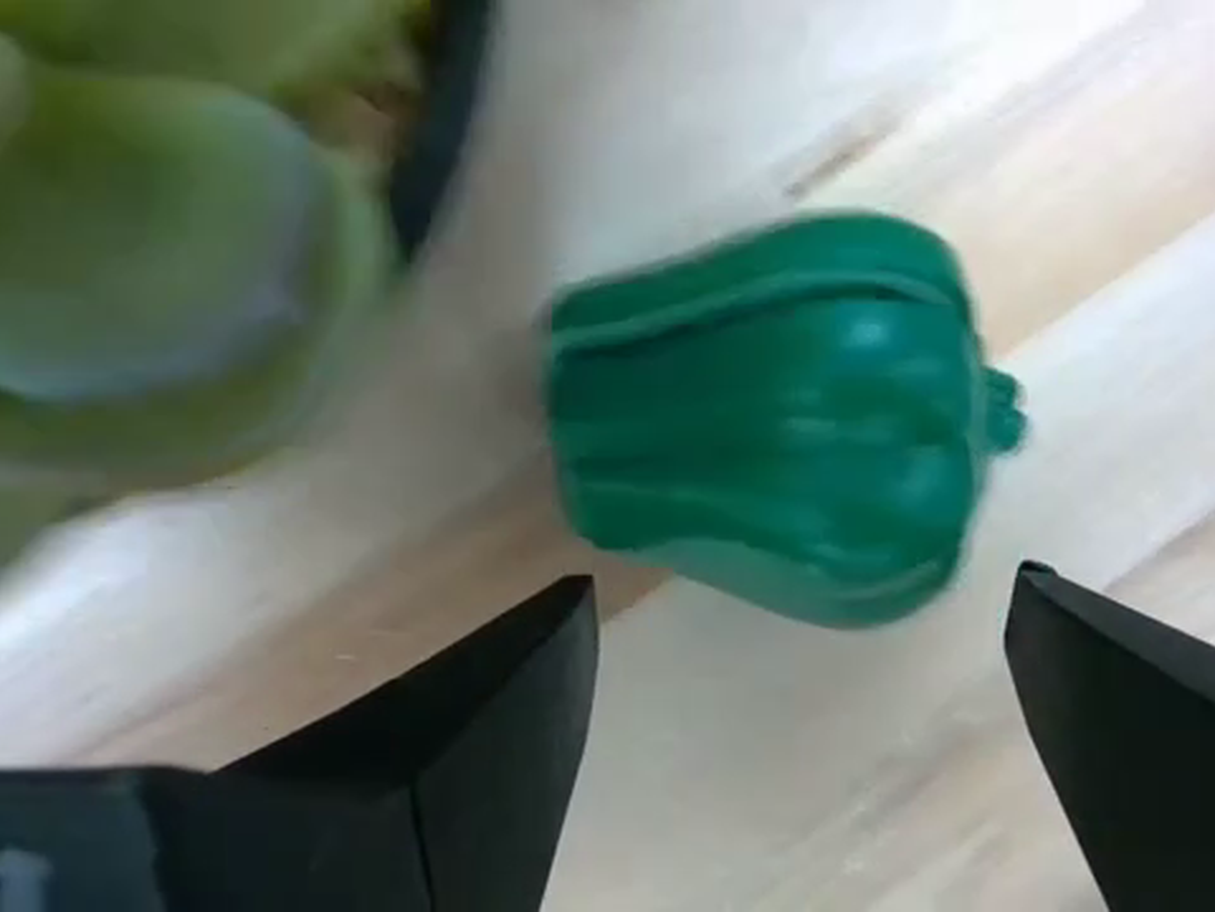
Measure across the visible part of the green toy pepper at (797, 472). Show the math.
Actual span ≈ 4.5 cm
Opposite edges: (729, 241), (844, 627)
Span in the image = √((844 − 729)² + (627 − 241)²) = 403 px
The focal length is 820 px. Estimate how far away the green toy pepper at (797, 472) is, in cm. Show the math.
Distance from the camera = focal length × actual span / span in the image = 820 × 4.5 / 403 = 9.2 cm
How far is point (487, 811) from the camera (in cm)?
7.1
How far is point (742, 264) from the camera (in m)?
0.089
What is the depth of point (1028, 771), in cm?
13.8
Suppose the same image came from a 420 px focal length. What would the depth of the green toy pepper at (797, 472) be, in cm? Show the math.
Distance from the camera = focal length × actual span / span in the image = 420 × 4.5 / 403 = 4.7 cm
